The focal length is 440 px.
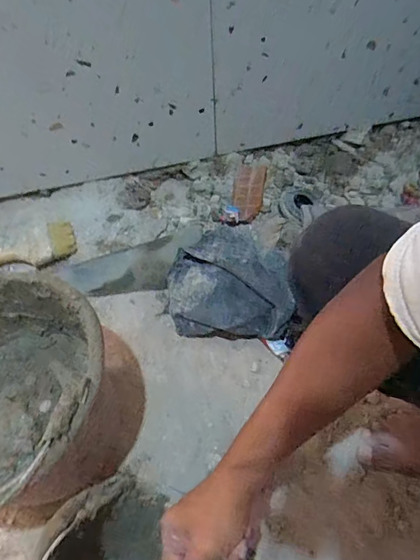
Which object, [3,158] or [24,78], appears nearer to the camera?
[24,78]

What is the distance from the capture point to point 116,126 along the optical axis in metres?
0.868

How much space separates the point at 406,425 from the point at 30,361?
1.756ft

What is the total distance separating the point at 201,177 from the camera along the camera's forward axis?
0.960 meters

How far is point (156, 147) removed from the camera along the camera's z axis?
921 millimetres

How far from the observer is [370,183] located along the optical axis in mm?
921

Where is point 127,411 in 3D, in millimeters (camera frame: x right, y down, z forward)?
(-120, 193, 637)

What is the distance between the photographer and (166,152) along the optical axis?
3.065ft

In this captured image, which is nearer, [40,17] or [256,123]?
[40,17]

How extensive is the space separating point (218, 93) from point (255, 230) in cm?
28.2

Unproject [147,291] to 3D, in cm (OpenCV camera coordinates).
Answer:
(-11.1, 2.0, 77.4)

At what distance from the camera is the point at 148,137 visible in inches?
35.51

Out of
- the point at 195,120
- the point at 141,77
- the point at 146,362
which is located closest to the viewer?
the point at 146,362

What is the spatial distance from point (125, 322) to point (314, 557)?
0.431m

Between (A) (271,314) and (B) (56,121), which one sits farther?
(B) (56,121)

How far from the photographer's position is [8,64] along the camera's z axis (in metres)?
0.733

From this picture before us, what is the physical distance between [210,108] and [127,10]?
23.4 cm

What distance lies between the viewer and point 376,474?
0.597 m

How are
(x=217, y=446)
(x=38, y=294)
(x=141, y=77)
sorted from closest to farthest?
(x=38, y=294)
(x=217, y=446)
(x=141, y=77)

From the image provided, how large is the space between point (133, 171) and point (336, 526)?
748mm

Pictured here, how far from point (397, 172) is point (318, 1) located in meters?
0.368

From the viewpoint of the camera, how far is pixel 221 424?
64.8cm

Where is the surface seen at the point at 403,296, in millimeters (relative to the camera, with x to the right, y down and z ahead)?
(133, 11, 301)
